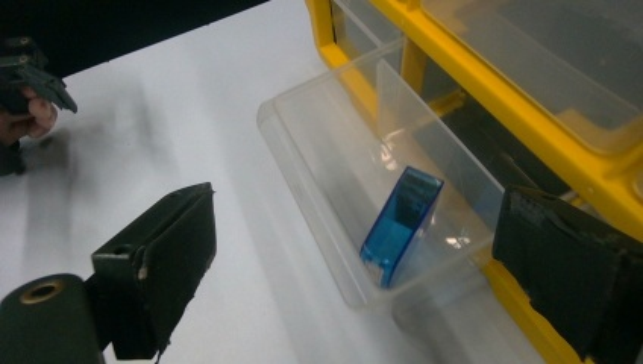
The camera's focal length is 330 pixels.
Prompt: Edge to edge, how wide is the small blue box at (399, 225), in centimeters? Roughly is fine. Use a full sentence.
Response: The breadth of the small blue box at (399, 225) is about 2 cm.

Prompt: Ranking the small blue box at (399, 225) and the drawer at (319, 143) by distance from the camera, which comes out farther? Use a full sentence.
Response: Of the small blue box at (399, 225) and the drawer at (319, 143), the one farther from the camera is the drawer.

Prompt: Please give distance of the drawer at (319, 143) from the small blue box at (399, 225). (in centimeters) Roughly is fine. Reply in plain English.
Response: Straight-line distance, the drawer at (319, 143) to the small blue box at (399, 225): 14 cm.

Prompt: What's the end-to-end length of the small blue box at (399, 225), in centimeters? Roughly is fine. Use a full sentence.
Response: From one end to the other, the small blue box at (399, 225) is roughly 6 cm.

